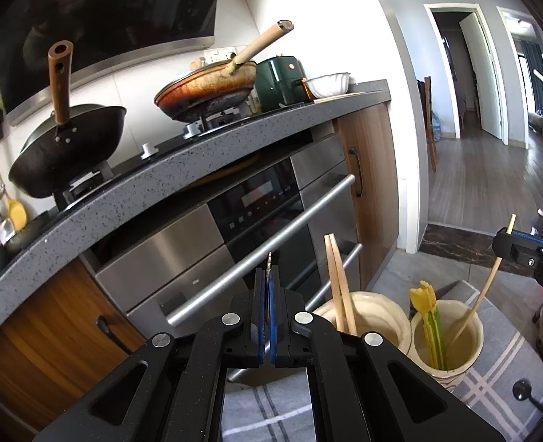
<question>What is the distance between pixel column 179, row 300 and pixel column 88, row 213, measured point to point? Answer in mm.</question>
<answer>Close to 189 millimetres.</answer>
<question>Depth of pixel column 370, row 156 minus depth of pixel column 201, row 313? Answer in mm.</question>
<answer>Roughly 311 millimetres farther from the camera.</answer>
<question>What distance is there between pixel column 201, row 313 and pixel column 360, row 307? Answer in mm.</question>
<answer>Around 274 millimetres.</answer>
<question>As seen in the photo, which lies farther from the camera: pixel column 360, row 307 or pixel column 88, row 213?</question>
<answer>Pixel column 88, row 213 is further.</answer>
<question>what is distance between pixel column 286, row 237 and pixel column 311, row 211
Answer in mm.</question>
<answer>It comes to 79 millimetres.</answer>
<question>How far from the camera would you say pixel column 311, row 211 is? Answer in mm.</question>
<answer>It's about 418 millimetres away.</answer>
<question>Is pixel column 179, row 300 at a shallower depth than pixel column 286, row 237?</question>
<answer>yes</answer>
